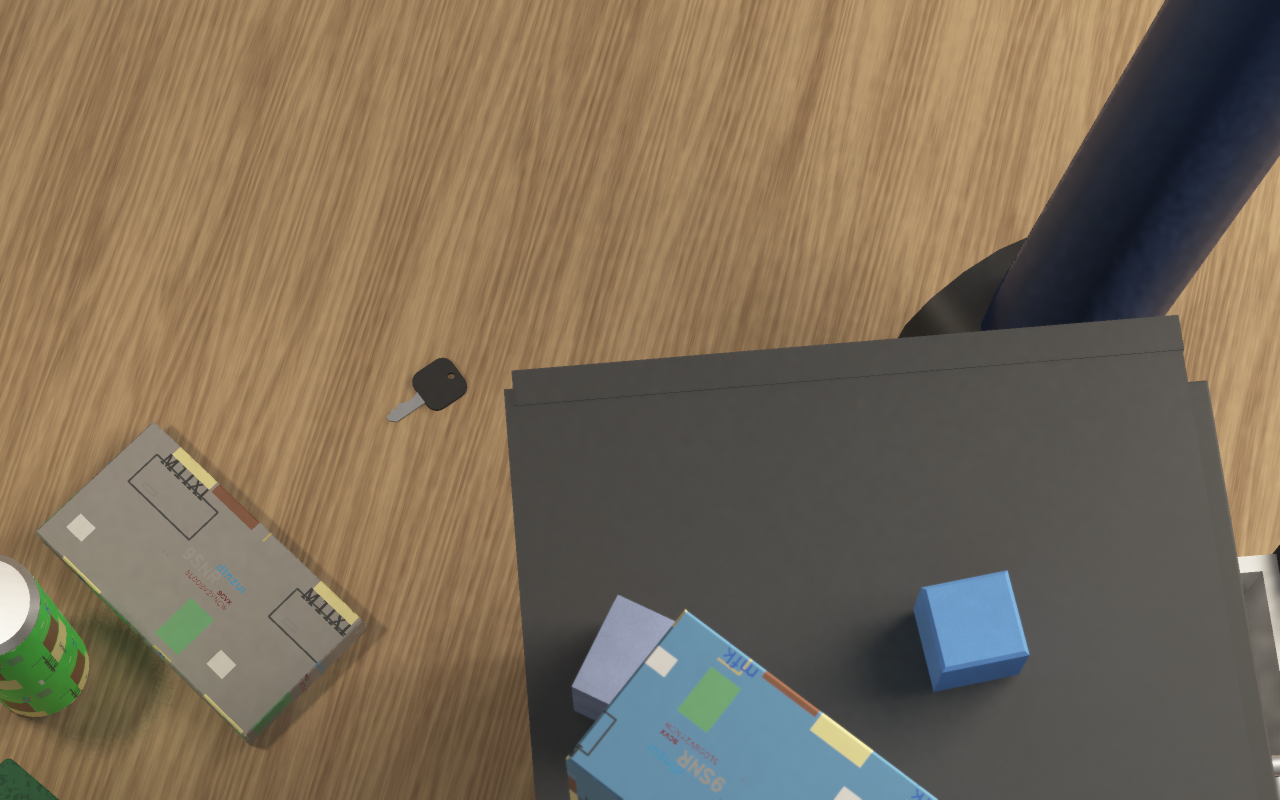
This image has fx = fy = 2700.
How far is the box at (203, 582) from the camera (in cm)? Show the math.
Actual size ≈ 16.5 cm
Edge pixels: (95, 476), (309, 686)
Apparent size = √((309 − 95)² + (686 − 476)²) = 300 px
Depth = focal length × actual size / apparent size = 2700 × 16.5 / 300 = 148.5 cm
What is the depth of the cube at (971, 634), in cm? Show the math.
Actual size ≈ 3.8 cm
Edge pixels: (960, 580), (981, 681)
Apparent size = √((981 − 960)² + (681 − 580)²) = 103 px
Depth = focal length × actual size / apparent size = 2700 × 3.8 / 103 = 99.6 cm
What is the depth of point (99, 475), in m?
1.456
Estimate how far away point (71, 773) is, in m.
1.423
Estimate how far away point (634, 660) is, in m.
0.964
